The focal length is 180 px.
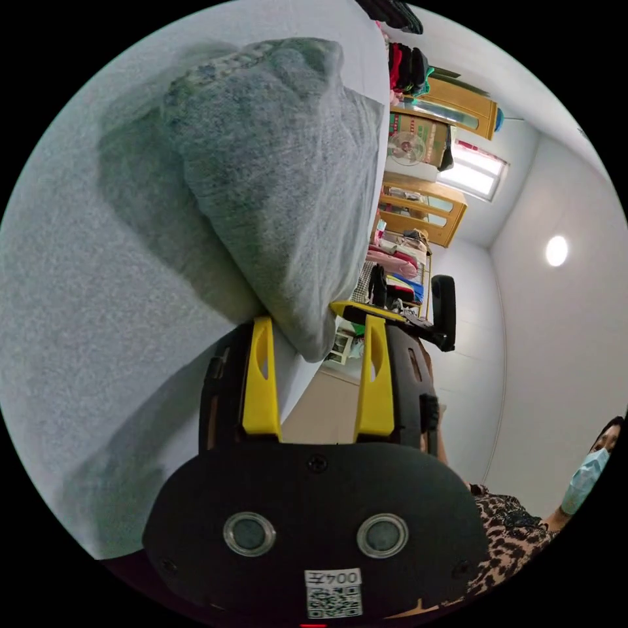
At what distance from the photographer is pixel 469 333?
2.053m

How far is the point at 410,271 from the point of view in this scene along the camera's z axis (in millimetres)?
2046

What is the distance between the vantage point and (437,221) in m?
2.543

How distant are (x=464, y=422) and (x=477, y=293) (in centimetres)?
195.5

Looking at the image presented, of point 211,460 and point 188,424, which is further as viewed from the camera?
point 188,424

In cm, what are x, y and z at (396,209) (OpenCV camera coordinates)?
(139.6, -196.2, 275.6)

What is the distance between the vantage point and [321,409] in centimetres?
189.2

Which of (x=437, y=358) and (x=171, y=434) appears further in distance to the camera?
(x=437, y=358)

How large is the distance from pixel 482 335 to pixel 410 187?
7.889 feet

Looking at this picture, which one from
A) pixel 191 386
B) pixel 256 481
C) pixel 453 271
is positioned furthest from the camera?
pixel 453 271

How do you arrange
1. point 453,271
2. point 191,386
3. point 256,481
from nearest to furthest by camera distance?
point 256,481, point 191,386, point 453,271

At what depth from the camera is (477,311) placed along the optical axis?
2157 mm

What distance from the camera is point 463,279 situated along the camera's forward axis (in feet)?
7.851

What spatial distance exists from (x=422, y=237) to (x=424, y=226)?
0.607 metres

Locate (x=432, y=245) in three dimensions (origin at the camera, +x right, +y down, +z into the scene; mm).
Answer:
(2017, -1300, 2711)

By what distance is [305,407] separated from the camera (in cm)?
190.0

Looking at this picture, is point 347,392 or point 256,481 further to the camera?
point 347,392

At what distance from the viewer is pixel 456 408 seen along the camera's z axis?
5.622ft

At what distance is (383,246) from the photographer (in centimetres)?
210.4

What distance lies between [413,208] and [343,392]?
297.0 centimetres

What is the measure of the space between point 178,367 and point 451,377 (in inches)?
102.21

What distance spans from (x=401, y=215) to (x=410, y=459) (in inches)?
135.92

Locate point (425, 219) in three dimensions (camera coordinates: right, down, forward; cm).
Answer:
(192.7, -178.8, 267.5)
